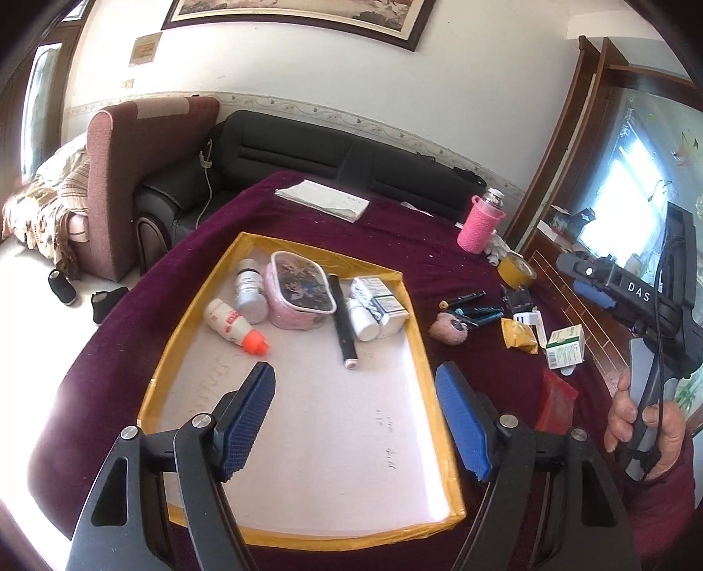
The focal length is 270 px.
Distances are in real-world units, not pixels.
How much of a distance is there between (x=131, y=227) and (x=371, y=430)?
1.395m

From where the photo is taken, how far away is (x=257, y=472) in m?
0.154

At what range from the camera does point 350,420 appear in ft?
0.706

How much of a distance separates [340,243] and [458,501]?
410mm

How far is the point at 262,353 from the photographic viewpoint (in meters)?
0.230

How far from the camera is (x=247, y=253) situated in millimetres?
307

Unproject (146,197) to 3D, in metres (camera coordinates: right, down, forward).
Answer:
(-0.926, -0.448, 0.893)

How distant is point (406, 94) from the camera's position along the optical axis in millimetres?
1310

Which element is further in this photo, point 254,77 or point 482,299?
point 254,77

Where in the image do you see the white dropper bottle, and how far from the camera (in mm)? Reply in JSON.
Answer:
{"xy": [363, 319], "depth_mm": 288}

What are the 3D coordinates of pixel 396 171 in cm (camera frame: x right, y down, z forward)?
(25.1, -72.5, 143.0)

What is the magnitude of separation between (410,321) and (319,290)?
4.22 inches

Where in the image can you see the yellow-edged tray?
[440,422]

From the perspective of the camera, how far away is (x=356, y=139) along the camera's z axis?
138.0cm

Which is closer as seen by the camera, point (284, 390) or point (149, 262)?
point (284, 390)

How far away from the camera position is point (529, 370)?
35.1 centimetres

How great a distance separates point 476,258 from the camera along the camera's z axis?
637 millimetres

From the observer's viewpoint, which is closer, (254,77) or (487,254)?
(487,254)

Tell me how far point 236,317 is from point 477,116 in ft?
6.274
